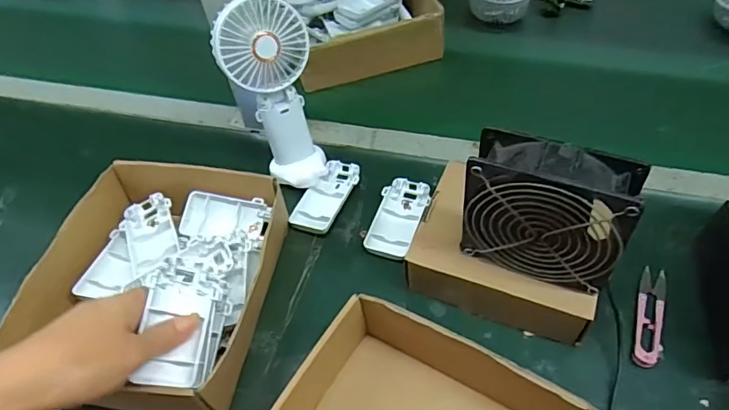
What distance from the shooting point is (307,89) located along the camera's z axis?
677 mm

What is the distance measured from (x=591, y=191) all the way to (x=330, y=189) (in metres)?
0.297

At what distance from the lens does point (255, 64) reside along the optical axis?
49.0cm

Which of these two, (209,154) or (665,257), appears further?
(209,154)

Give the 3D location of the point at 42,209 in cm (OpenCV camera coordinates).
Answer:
(-35.5, 0.5, 58.0)

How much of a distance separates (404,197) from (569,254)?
0.209 meters

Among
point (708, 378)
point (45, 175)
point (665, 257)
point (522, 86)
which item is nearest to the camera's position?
point (708, 378)

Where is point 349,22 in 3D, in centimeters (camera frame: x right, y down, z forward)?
(-2.0, -24.8, 68.9)

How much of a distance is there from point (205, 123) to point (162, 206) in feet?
0.536

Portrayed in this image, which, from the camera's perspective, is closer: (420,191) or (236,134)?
(420,191)

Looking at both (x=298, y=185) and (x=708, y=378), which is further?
(x=298, y=185)

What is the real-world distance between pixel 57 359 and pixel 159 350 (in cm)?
7.7

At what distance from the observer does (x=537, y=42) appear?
78.0cm

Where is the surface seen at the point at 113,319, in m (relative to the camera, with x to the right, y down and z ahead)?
(-0.165, 0.076, 0.343)

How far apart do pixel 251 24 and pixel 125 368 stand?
0.310m

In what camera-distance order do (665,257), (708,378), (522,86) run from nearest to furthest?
(708,378)
(665,257)
(522,86)

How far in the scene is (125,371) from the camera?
33.0cm

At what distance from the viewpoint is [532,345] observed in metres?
0.436

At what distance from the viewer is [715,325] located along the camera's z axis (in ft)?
1.384

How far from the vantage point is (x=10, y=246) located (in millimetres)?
551

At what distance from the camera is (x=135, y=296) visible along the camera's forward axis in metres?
0.371

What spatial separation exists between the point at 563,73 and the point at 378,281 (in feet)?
1.639

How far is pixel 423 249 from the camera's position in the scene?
44.8 cm
